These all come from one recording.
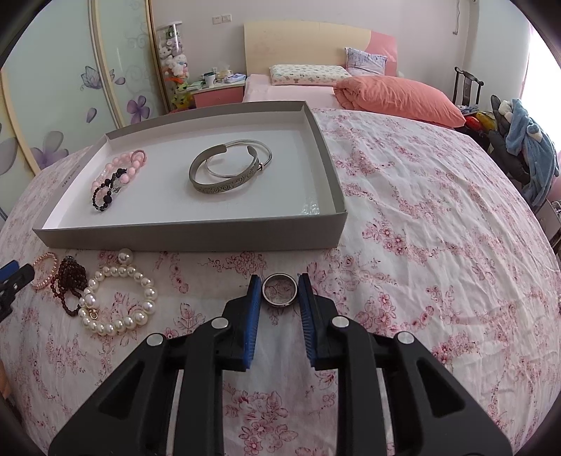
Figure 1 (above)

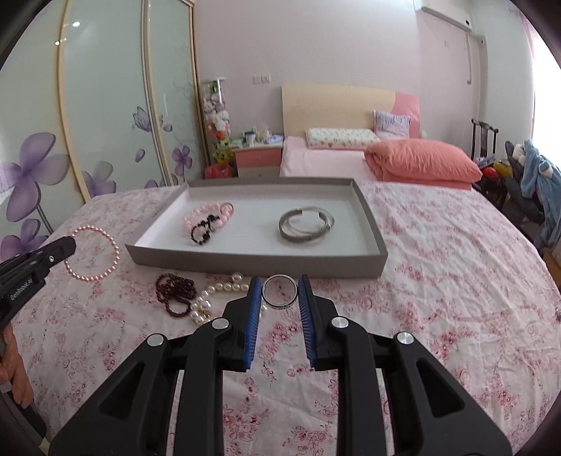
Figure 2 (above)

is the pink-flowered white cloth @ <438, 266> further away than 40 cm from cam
No

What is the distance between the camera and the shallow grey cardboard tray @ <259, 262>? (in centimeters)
About 21.8 cm

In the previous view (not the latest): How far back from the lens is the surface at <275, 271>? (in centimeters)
About 13.4 cm

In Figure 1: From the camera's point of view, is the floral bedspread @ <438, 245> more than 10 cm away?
Yes

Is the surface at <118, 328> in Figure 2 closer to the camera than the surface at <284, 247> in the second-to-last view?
No

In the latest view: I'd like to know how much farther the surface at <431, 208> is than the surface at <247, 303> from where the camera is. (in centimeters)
About 24.1 cm

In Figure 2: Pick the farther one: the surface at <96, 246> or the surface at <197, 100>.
The surface at <197, 100>

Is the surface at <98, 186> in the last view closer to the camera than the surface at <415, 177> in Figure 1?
No

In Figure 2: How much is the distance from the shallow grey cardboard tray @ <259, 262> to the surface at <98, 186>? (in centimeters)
About 117.8 cm

